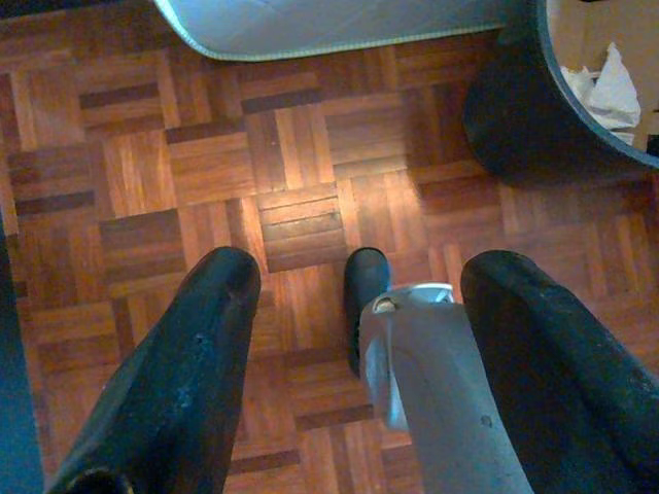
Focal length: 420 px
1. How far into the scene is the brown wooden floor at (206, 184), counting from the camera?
0.634 m.
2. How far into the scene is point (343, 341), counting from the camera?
0.639 m.
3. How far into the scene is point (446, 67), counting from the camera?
0.626 m.
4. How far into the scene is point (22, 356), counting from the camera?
0.632 m.
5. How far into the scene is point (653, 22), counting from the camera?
0.463 m.
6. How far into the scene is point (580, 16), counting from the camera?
0.472 m.
